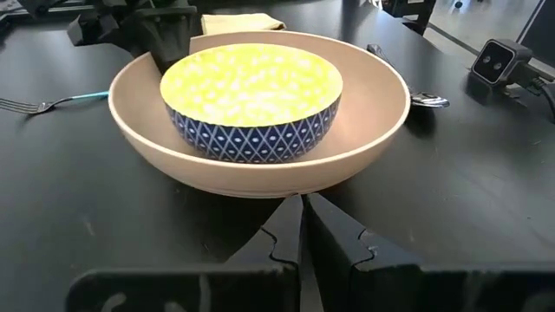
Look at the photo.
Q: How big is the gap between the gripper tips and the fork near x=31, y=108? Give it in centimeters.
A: From the fingertips, the distance to the fork near x=31, y=108 comes to 40.6 cm.
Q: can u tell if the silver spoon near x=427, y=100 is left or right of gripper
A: Relative to the gripper, the silver spoon near x=427, y=100 is on the right.
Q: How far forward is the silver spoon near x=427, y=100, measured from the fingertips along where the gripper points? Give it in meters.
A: In the pointing direction, the distance still to close between the jaws and the silver spoon near x=427, y=100 is 0.220 m.
